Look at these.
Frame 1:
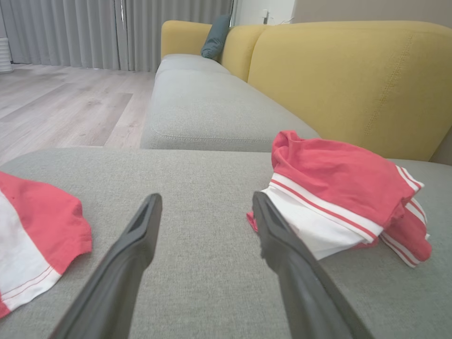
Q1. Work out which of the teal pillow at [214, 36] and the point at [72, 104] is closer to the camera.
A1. The point at [72, 104]

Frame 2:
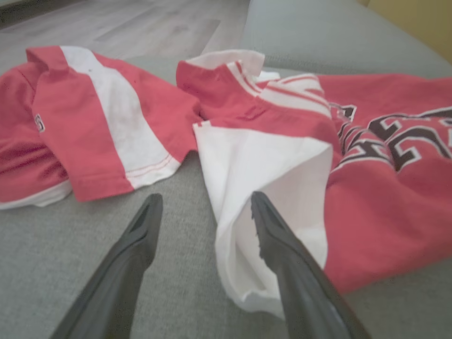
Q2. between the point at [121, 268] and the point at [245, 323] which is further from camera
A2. The point at [245, 323]

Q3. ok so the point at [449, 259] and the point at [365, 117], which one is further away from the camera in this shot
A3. The point at [365, 117]

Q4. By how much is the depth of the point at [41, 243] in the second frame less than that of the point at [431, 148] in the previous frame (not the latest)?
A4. 596 millimetres

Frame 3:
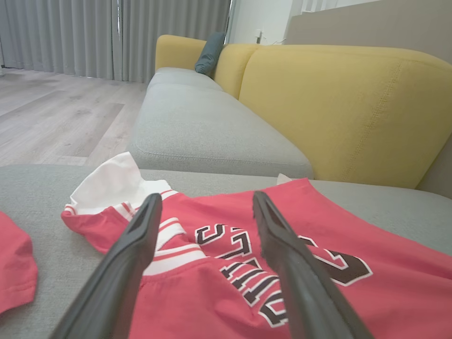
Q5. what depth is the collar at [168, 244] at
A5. About 209 millimetres

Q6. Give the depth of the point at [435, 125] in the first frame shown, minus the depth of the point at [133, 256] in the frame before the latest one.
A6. 614 millimetres

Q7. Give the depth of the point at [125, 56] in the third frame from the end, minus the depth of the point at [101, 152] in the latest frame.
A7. 2034 millimetres

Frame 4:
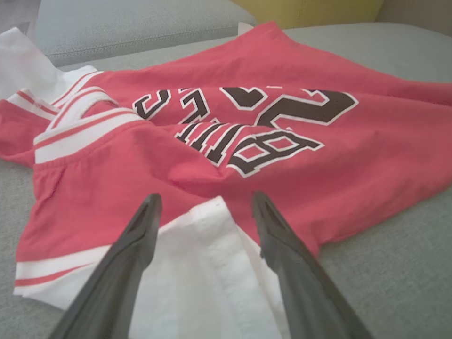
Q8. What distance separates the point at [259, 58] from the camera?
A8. About 247 millimetres

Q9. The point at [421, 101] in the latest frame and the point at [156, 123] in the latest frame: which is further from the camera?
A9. The point at [421, 101] in the latest frame

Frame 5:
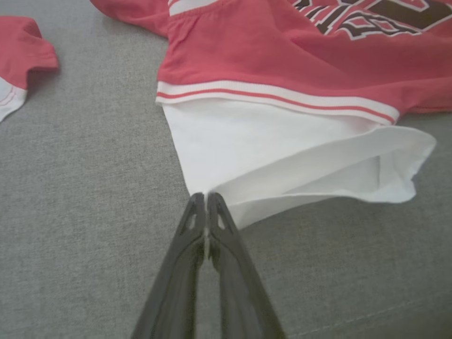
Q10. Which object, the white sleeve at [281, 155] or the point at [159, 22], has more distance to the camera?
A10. The point at [159, 22]

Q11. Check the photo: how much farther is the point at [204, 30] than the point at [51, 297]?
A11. About 62 millimetres

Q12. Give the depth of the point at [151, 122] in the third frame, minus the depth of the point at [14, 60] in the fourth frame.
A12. 533 millimetres

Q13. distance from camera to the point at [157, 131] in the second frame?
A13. About 207 millimetres

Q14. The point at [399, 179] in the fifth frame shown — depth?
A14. About 138 millimetres

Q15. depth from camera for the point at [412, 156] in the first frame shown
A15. About 726 millimetres

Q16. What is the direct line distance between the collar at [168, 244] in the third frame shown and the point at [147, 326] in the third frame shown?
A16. About 68 millimetres

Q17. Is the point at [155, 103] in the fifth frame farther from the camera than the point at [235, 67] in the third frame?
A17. No

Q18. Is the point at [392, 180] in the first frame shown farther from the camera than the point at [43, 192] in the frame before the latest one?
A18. Yes

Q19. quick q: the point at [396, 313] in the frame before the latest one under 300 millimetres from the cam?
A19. Yes

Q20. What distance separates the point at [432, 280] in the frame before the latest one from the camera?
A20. About 142 millimetres

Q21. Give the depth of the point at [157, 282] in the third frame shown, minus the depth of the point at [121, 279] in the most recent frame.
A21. 70 millimetres

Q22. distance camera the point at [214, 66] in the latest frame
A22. About 168 millimetres

